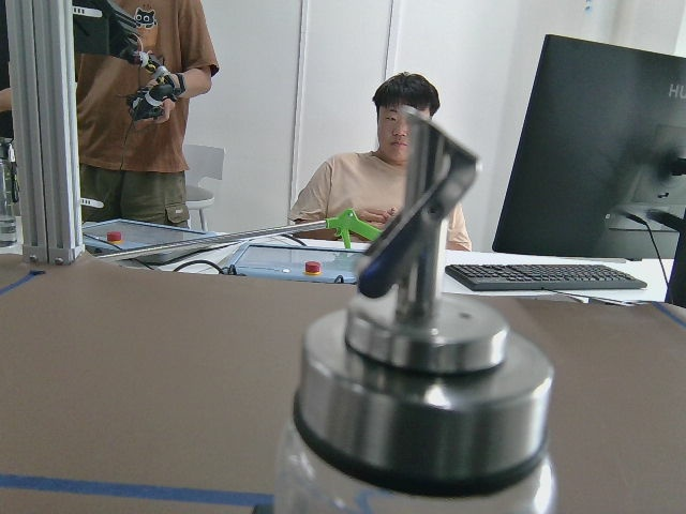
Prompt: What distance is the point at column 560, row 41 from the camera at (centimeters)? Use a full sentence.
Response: The camera sees the point at column 560, row 41 at a depth of 66.6cm.

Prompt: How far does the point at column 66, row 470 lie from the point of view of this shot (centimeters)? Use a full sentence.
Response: The distance from the camera to the point at column 66, row 470 comes out to 29.1cm.

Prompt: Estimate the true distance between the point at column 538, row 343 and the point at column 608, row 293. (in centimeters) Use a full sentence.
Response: Measured point to point, the point at column 538, row 343 and the point at column 608, row 293 are 65.6cm apart.

